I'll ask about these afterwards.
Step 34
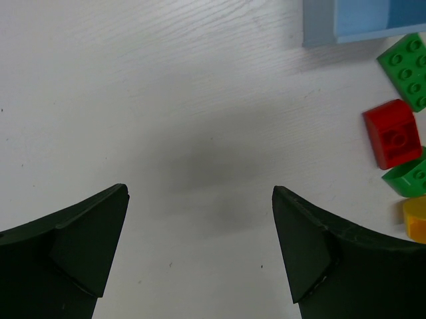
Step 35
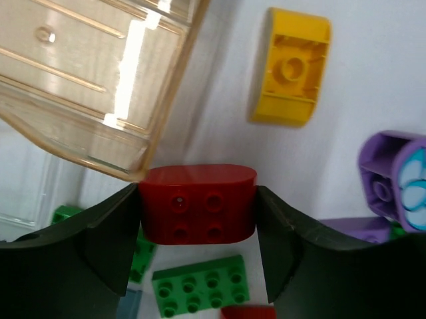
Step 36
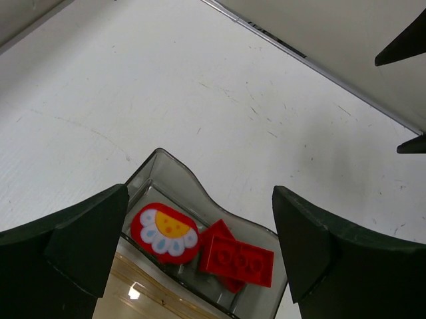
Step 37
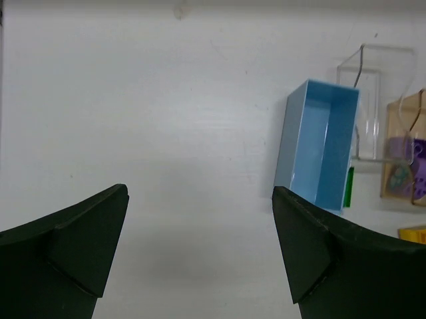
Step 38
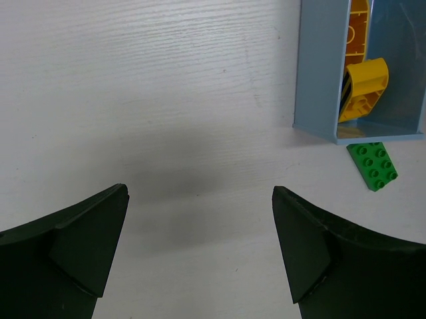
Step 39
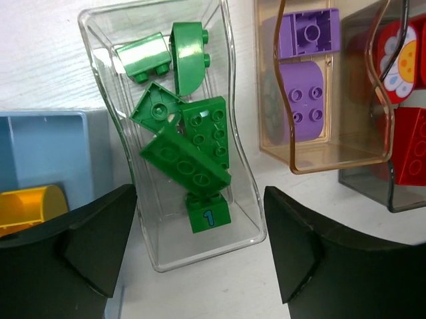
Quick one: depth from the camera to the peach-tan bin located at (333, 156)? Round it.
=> 8 inches
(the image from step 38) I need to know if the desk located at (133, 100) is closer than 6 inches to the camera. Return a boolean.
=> false
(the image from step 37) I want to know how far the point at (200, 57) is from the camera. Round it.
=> 16 inches
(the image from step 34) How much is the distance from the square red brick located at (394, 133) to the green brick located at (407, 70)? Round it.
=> 2 inches
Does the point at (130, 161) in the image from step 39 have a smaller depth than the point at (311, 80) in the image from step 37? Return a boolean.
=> true
